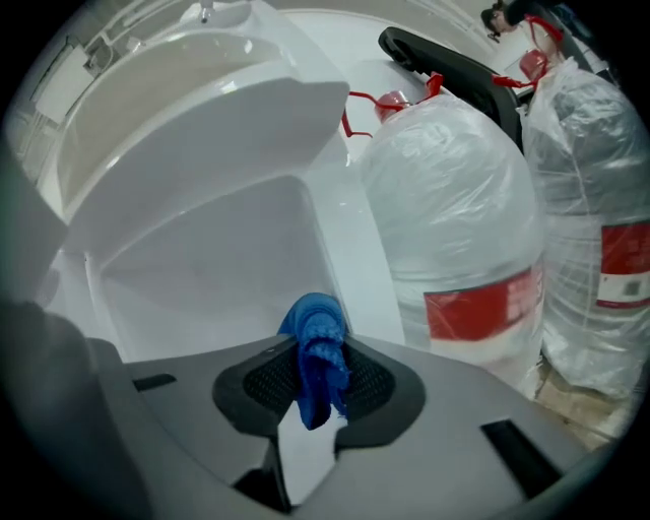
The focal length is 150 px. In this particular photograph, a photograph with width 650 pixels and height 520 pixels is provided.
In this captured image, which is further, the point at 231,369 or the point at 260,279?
the point at 260,279

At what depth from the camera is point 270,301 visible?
0.241 meters

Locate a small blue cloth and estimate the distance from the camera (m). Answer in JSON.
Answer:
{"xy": [320, 371], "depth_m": 0.084}

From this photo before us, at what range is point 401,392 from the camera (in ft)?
0.138

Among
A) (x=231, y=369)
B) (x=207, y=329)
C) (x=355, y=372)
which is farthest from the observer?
(x=207, y=329)

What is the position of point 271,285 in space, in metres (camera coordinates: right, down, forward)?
(-0.089, 0.046, 0.242)

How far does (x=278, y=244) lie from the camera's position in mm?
243

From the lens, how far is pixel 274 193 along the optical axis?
0.239 m

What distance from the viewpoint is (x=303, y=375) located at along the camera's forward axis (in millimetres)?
85

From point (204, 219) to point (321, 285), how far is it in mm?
227

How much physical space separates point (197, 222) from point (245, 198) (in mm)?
91

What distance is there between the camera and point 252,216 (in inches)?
9.17

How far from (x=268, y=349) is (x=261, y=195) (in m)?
0.235

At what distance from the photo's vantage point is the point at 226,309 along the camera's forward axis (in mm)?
223

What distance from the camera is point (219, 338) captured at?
8.39 inches

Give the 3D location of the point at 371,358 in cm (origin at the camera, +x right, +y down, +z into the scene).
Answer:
(2.3, 5.1, 6.9)

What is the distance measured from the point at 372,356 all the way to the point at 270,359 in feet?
0.170

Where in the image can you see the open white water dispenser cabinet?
(218, 255)

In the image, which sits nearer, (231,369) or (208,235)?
(231,369)
